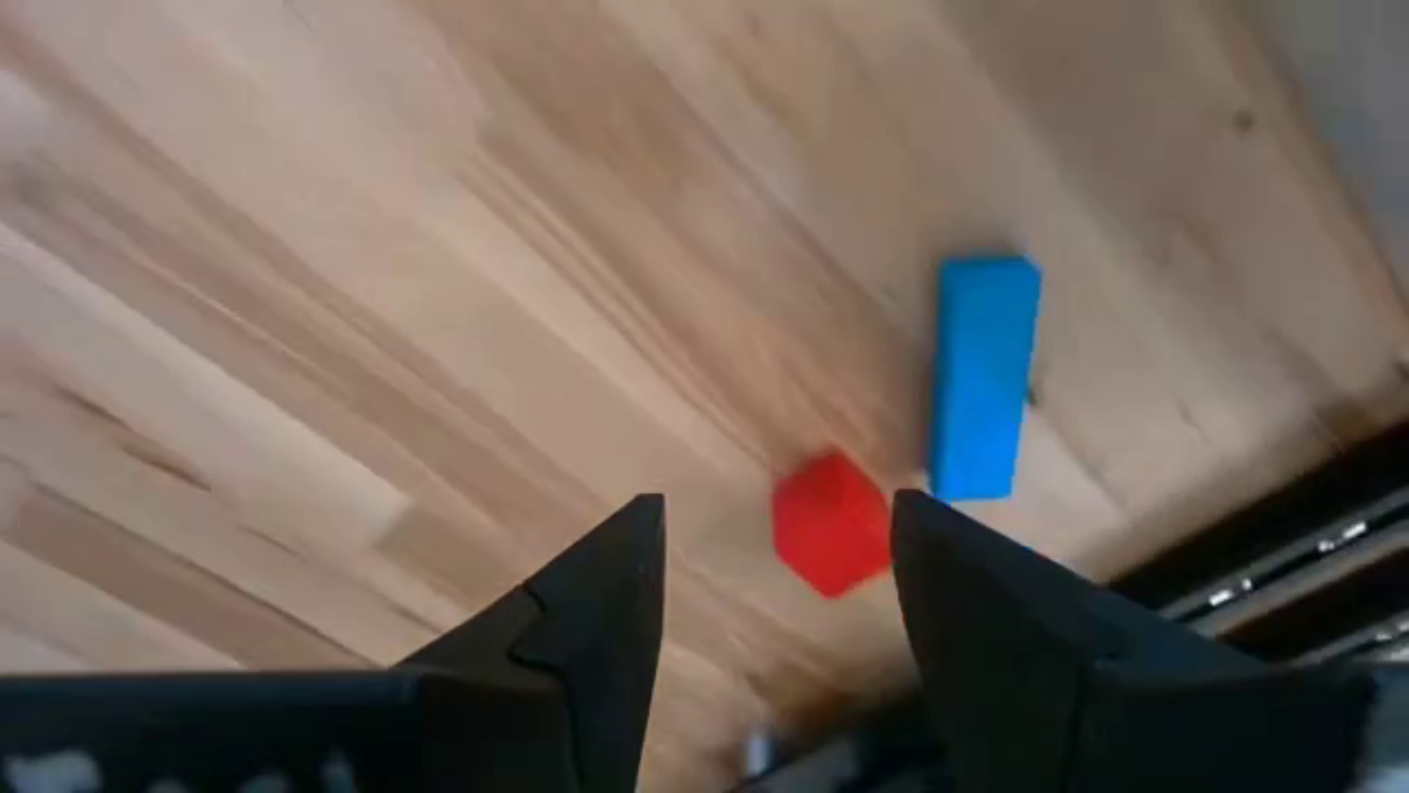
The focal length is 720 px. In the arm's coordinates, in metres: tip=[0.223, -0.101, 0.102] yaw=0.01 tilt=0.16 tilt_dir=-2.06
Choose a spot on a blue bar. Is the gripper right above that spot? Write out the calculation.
Blue bar: pixel (985, 375)
Where the gripper would land: (785, 278)
Gap right in the picture: about 0.060 m
Gap up in the picture: about -0.025 m
Picture right, in the arm's axes = (cos(yaw), sin(yaw)) = (cos(0.01), sin(0.01)) = (1.000, 0.010)
Picture up, in the arm's axes = (-sin(yaw), cos(yaw)) = (-0.010, 1.000)
Move = gap right * picture right + gap up * picture up = 0.060 * (1.000, 0.010) + (-0.025) * (-0.010, 1.000) = (0.060, -0.024) m
Goal = tip + move = (0.223, -0.101) + (0.060, -0.024) = (0.283, -0.125) m
Distance to move = sqrt(0.060^2 + (-0.024)^2) = 0.065 m
Lined up (within 0.02 m)? 0.065 >= 0.02, so no
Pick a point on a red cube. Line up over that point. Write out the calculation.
Red cube: pixel (831, 523)
Where the gripper would land: (785, 278)
Gap right in the picture: about 0.017 m
Gap up in the picture: about -0.071 m
Picture right, in the arm's axes = (cos(yaw), sin(yaw)) = (cos(0.01), sin(0.01)) = (1.000, 0.010)
Picture up, in the arm's axes = (-sin(yaw), cos(yaw)) = (-0.010, 1.000)
Move = gap right * picture right + gap up * picture up = 0.017 * (1.000, 0.010) + (-0.071) * (-0.010, 1.000) = (0.018, -0.071) m
Goal = tip + move = (0.223, -0.101) + (0.018, -0.071) = (0.241, -0.172) m
Distance to move = sqrt(0.018^2 + (-0.071)^2) = 0.073 m
Lined up already (within 0.02 m)? 0.073 >= 0.02, so no
